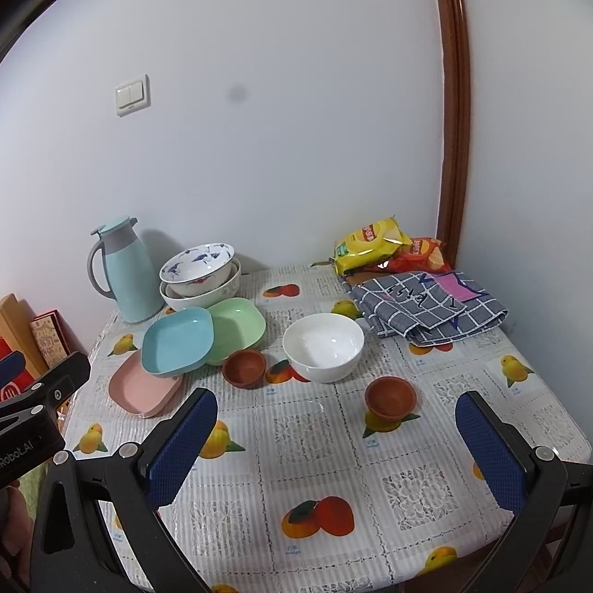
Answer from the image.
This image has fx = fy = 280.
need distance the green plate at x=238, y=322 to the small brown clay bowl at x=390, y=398 32.0cm
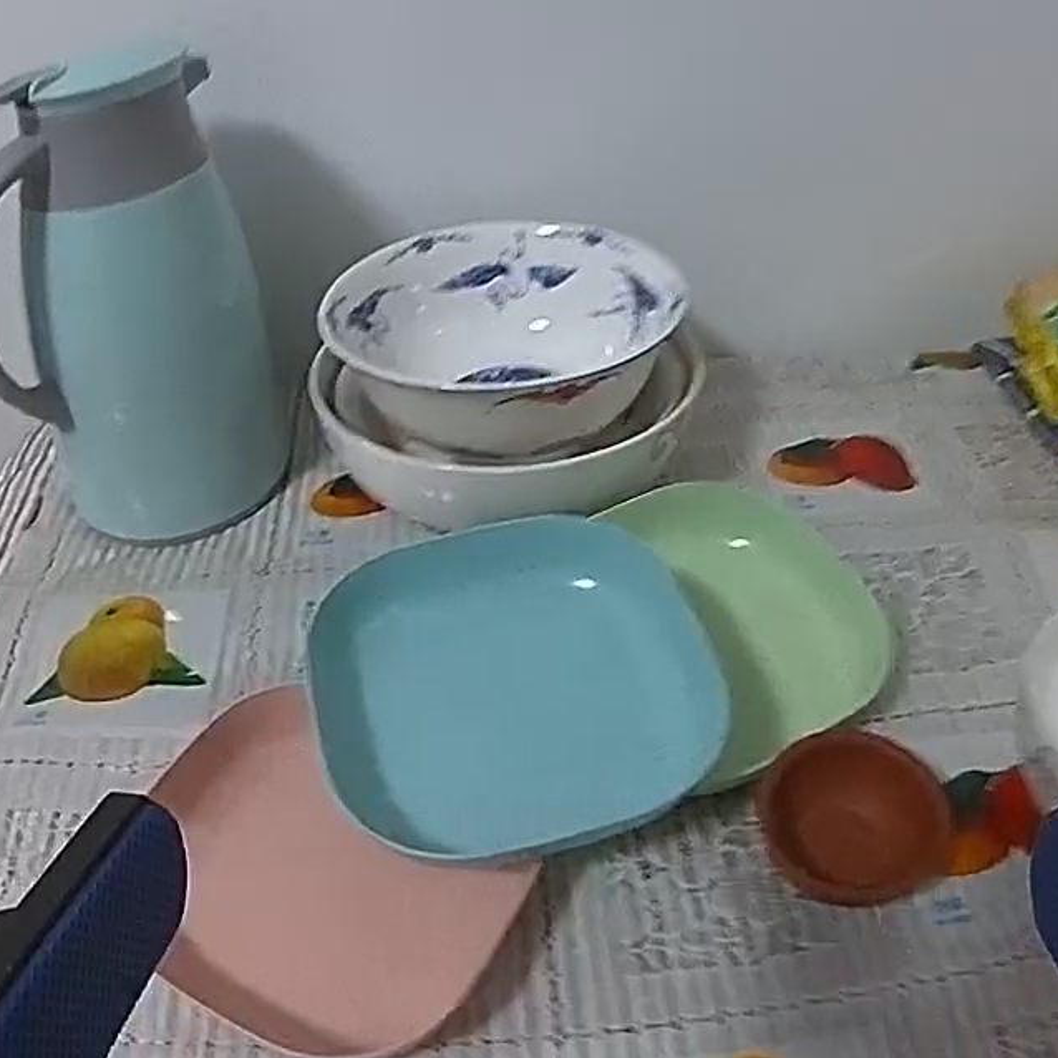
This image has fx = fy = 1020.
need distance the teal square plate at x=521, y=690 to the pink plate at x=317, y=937 11.9cm
